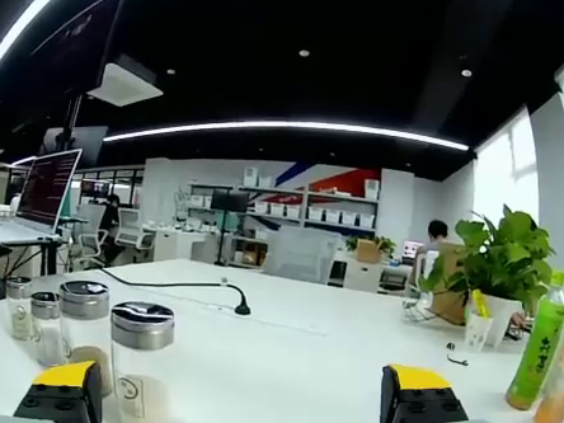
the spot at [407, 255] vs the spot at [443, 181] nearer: The spot at [407, 255].
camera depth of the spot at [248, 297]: 0.73 meters.
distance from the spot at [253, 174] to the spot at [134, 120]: 2.49 meters.
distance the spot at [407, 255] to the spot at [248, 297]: 2.83 meters.
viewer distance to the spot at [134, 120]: 3.96 meters.
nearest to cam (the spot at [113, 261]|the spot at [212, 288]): The spot at [212, 288].
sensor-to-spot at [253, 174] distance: 5.19 meters.
